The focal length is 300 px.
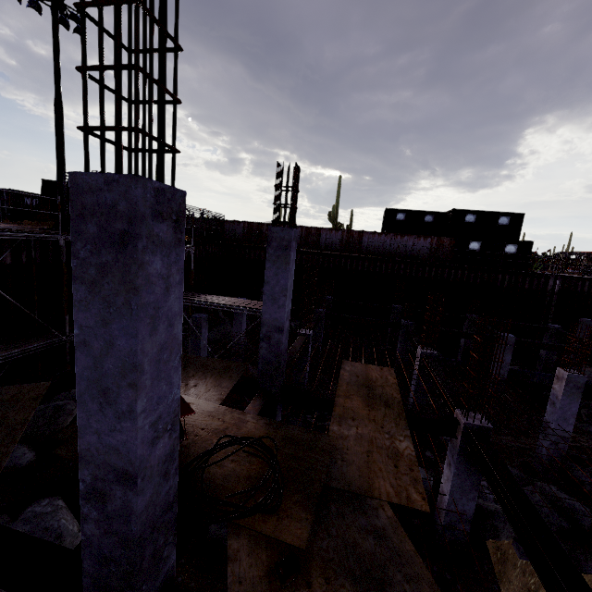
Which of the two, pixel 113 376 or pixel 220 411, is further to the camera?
pixel 220 411

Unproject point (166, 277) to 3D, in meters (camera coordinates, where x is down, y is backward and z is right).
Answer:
(-0.16, -2.56, -1.13)

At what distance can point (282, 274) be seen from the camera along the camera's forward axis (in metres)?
7.16

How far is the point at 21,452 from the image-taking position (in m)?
8.54

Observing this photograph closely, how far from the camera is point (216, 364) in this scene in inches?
349

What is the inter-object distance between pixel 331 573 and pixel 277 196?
6783 mm

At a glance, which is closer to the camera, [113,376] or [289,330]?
[113,376]

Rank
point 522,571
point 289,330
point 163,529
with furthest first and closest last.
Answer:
point 289,330
point 522,571
point 163,529

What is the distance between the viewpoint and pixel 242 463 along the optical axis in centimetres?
496

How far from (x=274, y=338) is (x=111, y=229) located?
5516mm

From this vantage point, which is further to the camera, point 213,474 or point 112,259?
point 213,474

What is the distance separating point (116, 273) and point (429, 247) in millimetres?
28269

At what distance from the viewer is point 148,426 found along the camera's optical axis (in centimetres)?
258

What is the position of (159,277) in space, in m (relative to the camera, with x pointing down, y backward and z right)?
(-0.16, -2.48, -1.14)

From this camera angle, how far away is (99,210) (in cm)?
222

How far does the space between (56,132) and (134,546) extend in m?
17.0

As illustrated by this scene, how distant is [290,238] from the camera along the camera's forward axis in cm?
699

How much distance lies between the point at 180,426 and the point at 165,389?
292cm

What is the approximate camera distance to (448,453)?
7473 millimetres

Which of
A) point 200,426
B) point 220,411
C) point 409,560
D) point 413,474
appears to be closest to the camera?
point 409,560

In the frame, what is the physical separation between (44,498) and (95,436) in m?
7.86

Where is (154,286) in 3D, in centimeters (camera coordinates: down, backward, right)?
(-8, -242, -116)

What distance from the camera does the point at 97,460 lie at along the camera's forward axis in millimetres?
2592
